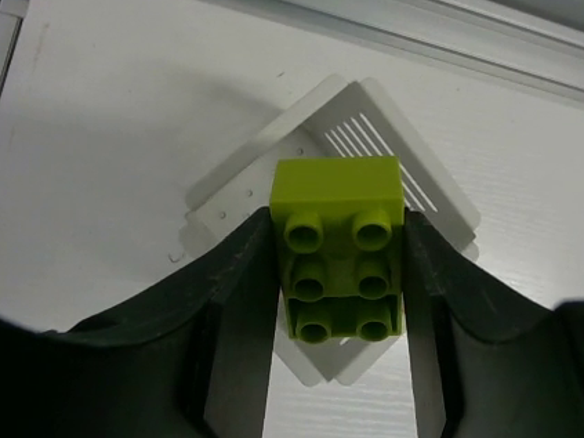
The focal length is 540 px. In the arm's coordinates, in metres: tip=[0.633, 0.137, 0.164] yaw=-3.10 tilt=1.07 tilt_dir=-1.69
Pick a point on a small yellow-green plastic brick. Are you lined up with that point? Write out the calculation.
Small yellow-green plastic brick: at (337, 207)
Where the gripper would land if it went straight down: (341, 221)
Error right in the image ≈ -0.006 m
Error up in the image ≈ 0.001 m
Image right, in the arm's axes = (cos(yaw), sin(yaw)) = (cos(-3.10), sin(-3.10)) = (-0.999, -0.042)
Image up, in the arm's axes = (-sin(yaw), cos(yaw)) = (0.042, -0.999)
Move = error right × image right + error up × image up = -0.006 × (-0.999, -0.042) + 0.001 × (0.042, -0.999) = (0.006, -0.001) m
Goal = tip + move = (0.633, 0.137) + (0.006, -0.001) = (0.639, 0.136) m
Distance to move = √(0.006² + (-0.001)²) = 0.006 m
Lined up (within 0.02 m)? 0.006 < 0.02, so yes
